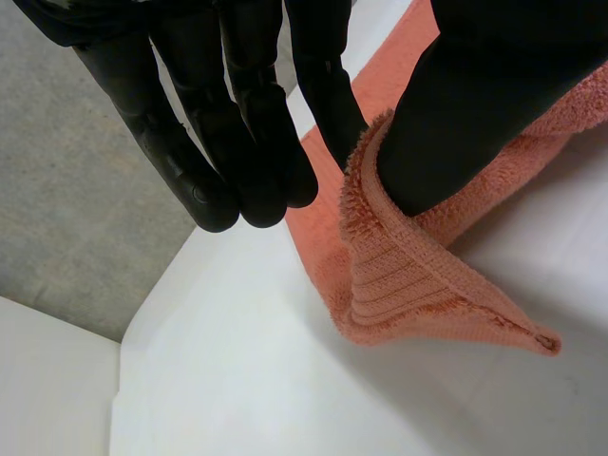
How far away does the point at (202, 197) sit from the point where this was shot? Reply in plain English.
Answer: I'd estimate 11.5 centimeters.
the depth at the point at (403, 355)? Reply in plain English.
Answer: Somewhere near 17.8 centimeters.
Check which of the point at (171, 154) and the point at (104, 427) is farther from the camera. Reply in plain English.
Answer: The point at (104, 427) is the more distant one.
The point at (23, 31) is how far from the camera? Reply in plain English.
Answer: Around 47.4 centimeters.
